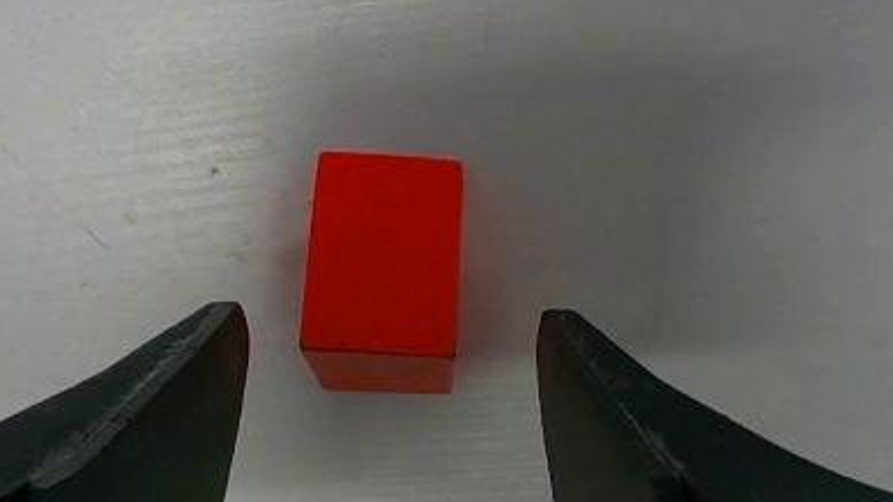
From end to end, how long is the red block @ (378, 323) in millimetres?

42

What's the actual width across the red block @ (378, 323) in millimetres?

24

